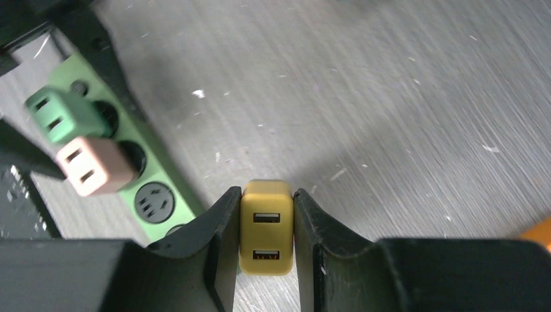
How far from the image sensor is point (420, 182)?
0.827ft

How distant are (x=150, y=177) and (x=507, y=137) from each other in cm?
31.6

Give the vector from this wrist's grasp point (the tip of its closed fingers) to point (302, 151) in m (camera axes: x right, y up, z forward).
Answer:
(0.031, 0.026, 0.113)

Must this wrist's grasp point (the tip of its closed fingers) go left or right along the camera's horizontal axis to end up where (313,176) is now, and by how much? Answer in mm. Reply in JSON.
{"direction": "right", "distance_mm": 41}

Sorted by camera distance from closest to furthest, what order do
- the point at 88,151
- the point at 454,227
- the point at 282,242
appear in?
the point at 282,242, the point at 88,151, the point at 454,227

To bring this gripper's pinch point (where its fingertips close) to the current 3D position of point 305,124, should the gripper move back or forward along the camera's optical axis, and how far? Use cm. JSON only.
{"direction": "forward", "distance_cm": 11.3}

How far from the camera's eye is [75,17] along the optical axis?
0.485 ft

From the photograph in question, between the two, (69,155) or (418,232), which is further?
(418,232)

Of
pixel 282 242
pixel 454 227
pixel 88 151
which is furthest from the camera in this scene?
pixel 454 227

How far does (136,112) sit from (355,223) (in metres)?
0.208

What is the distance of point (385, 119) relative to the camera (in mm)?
257

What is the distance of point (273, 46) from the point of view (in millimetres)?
268

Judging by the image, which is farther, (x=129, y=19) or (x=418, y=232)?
(x=129, y=19)

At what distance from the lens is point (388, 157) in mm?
255

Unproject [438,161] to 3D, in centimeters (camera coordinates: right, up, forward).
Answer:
(15.0, -0.2, 25.2)

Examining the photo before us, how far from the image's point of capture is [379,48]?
26.0 centimetres

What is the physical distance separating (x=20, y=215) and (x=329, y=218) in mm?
331

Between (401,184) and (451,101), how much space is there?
0.291 ft

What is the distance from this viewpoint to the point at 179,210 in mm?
240

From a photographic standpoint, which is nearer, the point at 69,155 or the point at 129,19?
the point at 69,155

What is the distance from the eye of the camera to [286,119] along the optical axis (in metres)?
0.264

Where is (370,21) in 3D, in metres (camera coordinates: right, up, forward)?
(0.092, 0.129, 0.261)

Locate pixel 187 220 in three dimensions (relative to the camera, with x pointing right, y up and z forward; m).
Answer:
(-0.072, -0.052, 0.239)

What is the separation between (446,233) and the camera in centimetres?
24.9

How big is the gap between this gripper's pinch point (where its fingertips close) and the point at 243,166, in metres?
0.119

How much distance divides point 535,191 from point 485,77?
10.9 centimetres
